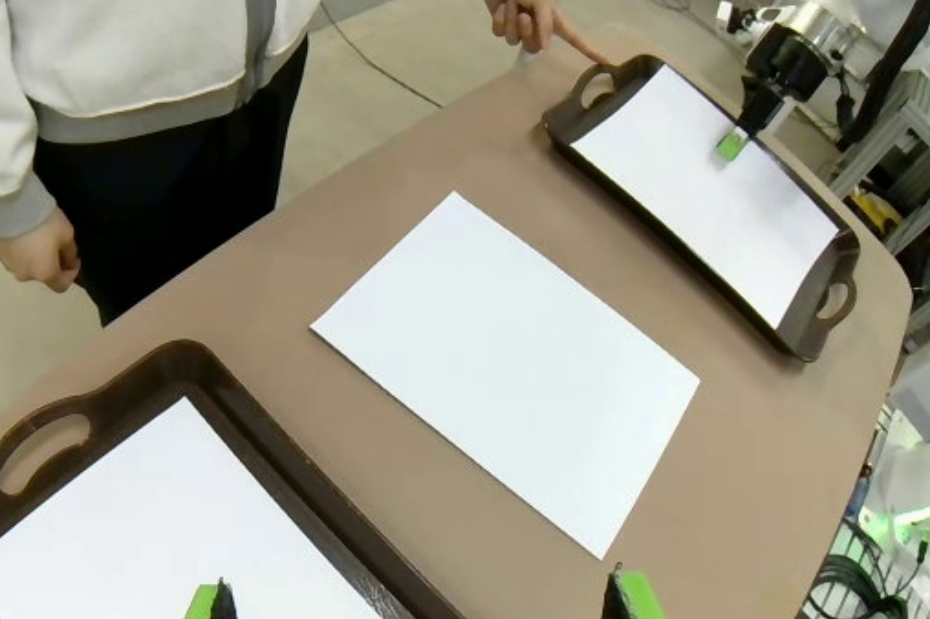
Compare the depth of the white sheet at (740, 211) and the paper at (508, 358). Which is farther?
The white sheet.
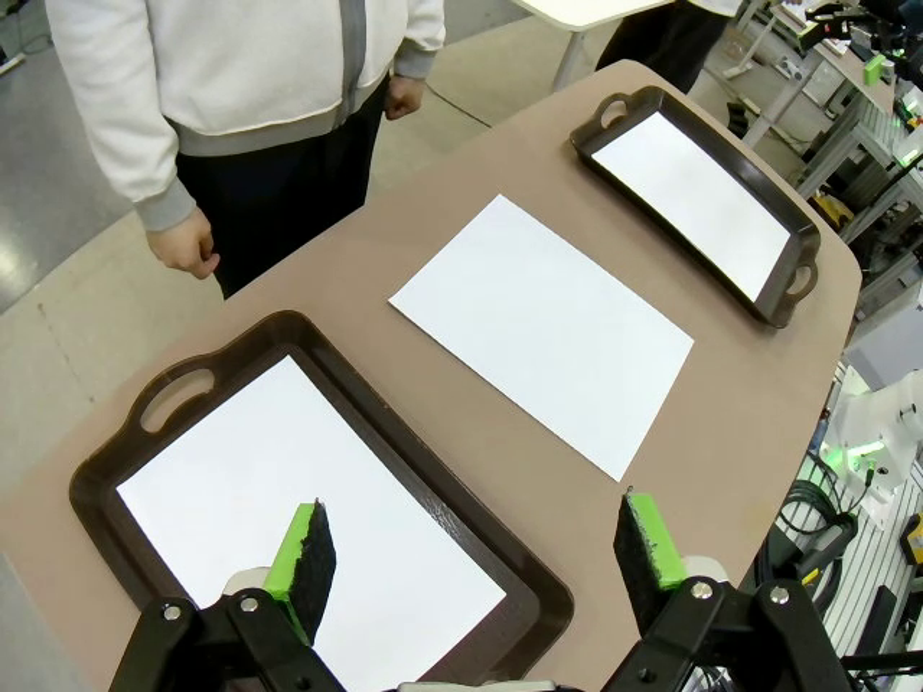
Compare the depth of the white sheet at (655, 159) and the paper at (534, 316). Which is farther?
The white sheet.
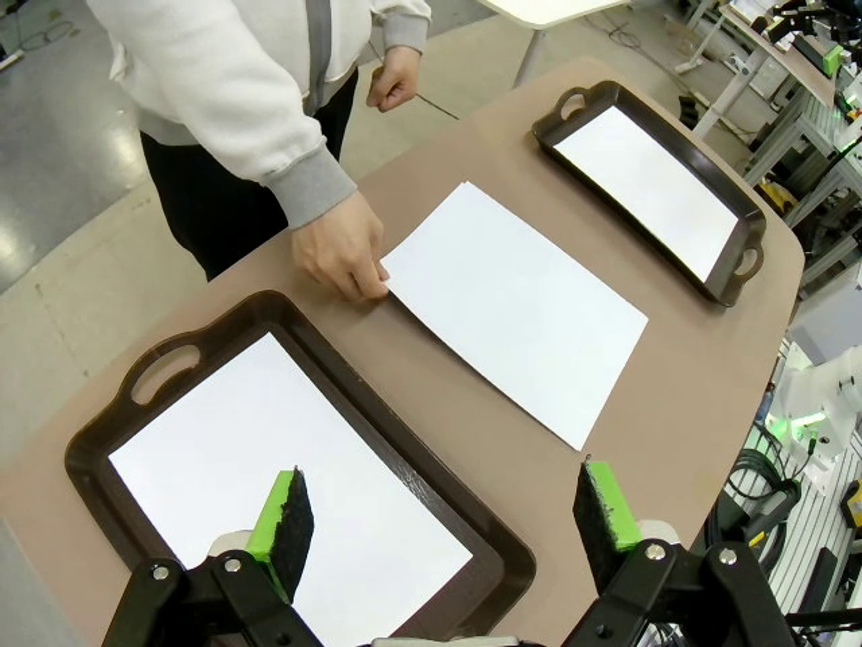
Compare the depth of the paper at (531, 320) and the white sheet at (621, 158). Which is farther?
The white sheet.
